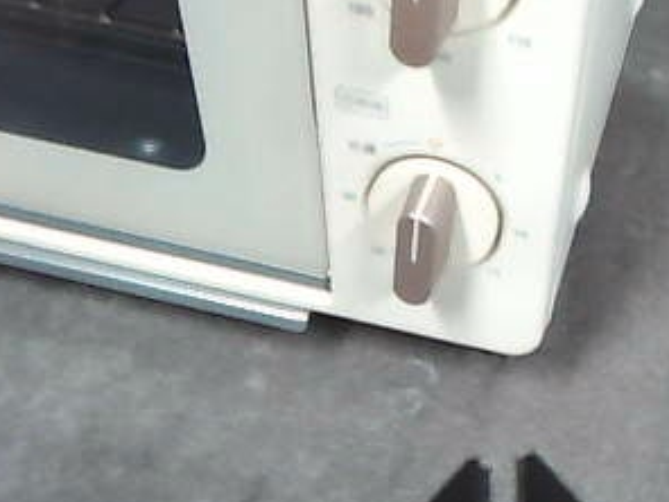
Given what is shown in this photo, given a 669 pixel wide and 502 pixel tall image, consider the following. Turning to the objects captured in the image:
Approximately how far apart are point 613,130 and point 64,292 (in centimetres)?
22.0

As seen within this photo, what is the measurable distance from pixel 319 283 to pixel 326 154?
5.4 cm

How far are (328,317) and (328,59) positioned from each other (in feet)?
0.401

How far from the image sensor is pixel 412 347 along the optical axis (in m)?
0.335

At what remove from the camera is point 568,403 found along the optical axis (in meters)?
0.316

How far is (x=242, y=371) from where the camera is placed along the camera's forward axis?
33.2 centimetres

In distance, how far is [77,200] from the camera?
321 millimetres

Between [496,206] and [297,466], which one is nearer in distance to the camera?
[496,206]

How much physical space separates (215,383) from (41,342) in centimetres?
5.9

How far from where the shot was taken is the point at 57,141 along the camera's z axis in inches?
12.06

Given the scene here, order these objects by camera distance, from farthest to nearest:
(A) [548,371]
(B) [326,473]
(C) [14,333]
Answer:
(C) [14,333]
(A) [548,371]
(B) [326,473]

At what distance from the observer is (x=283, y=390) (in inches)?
12.82

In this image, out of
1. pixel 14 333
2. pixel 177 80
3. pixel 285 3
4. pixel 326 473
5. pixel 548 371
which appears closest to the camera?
pixel 285 3

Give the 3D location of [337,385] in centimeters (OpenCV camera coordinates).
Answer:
(0.1, 4.2, 32.5)

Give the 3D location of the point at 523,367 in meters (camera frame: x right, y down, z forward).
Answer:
(0.061, 0.038, 0.326)

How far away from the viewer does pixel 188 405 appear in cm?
32.3

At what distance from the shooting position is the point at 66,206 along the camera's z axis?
325 millimetres

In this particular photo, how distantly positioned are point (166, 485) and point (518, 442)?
10.3 centimetres

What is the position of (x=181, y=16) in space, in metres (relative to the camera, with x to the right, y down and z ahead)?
(-0.036, -0.057, 0.257)

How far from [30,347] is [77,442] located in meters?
0.043

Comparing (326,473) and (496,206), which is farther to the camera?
(326,473)

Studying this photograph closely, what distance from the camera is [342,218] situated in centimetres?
28.0

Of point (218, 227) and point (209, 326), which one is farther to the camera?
point (209, 326)
